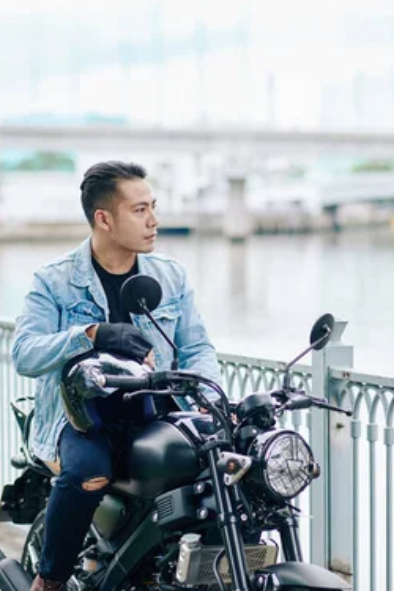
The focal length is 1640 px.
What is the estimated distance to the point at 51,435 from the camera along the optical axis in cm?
482

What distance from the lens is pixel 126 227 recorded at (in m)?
4.77

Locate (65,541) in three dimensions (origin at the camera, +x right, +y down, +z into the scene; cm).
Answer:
(-37, 70, 465)

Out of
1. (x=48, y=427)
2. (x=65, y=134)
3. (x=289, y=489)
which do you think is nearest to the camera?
(x=289, y=489)

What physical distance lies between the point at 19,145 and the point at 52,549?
7299 cm

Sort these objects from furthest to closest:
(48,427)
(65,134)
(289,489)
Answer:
(65,134), (48,427), (289,489)

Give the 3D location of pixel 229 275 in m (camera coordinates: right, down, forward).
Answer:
(1.33, -0.84, 67.37)

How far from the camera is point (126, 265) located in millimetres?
4896

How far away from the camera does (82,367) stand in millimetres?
4336

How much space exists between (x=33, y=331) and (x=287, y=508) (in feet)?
3.24

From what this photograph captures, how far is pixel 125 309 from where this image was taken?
15.9 feet

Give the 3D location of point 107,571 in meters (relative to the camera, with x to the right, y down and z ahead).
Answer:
(-0.25, 0.79, 4.66)

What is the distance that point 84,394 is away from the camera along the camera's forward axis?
437 centimetres

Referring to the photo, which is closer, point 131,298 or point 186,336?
point 131,298

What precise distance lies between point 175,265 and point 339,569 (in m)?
1.26

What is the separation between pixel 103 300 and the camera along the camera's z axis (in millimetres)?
4839

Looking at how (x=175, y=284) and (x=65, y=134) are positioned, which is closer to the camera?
(x=175, y=284)

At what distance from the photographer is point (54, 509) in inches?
181

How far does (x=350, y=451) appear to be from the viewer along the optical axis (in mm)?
5448

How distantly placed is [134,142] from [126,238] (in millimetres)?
73887

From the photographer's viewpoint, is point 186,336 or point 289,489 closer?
point 289,489

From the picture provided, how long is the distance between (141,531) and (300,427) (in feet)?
4.65

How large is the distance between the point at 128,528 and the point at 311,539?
116 centimetres
